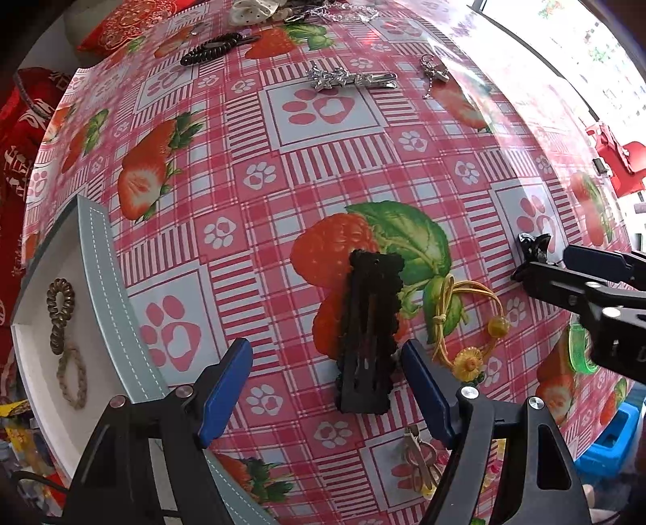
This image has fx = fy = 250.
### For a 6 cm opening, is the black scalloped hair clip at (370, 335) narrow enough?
yep

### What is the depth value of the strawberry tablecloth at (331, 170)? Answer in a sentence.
From the viewpoint of this photo, the strawberry tablecloth at (331, 170) is 13.2 cm away.

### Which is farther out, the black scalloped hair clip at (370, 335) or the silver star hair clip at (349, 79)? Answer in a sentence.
Comparing the silver star hair clip at (349, 79) and the black scalloped hair clip at (370, 335), the more distant object is the silver star hair clip.

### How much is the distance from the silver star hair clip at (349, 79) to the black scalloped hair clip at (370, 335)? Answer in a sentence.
The straight-line distance between the silver star hair clip at (349, 79) and the black scalloped hair clip at (370, 335) is 17.6 cm.

